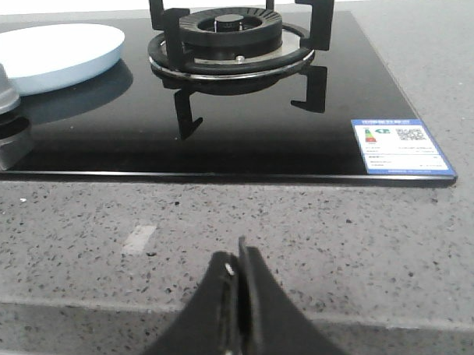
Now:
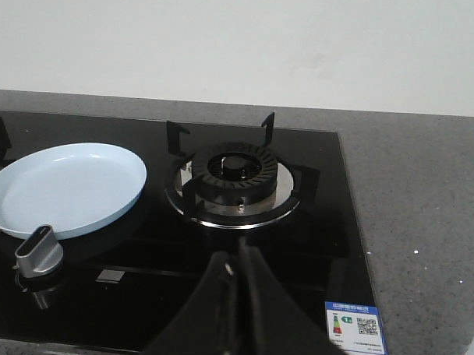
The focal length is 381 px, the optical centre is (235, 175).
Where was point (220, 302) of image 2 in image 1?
on the gripper
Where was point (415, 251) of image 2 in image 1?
[460, 83]
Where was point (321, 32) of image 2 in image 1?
out of view
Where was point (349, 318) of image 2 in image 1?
[386, 130]
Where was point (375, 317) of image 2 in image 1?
[420, 126]
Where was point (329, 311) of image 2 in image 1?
[358, 126]
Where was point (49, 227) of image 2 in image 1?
out of view
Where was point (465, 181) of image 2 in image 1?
out of view
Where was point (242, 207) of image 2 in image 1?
[241, 58]
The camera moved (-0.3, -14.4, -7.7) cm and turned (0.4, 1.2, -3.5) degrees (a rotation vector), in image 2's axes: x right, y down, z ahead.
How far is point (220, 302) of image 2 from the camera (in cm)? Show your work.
Same point in image 1: it moves with the camera, so can't triangulate
Depth by eye ≈ 8.3 cm
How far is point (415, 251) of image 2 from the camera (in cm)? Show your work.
Same point in image 1: (460, 83)
Lens distortion: small
Corrected for the turn = (460, 83) rotated by (-0.4, -1.2, 3.5) degrees = (454, 100)
Shift in y = 100 - 251 = -151 px
Pixels from centre = 100 - 175 = -75 px
Depth = (focal length * move down - pixels from centre * move ahead) / shift = (381 * (-14.4) - (-75) * (-7.7)) / (-151) = (-5486.4 - 577.5) / (-151) = -6063.9 / (-151) = 40.2 cm
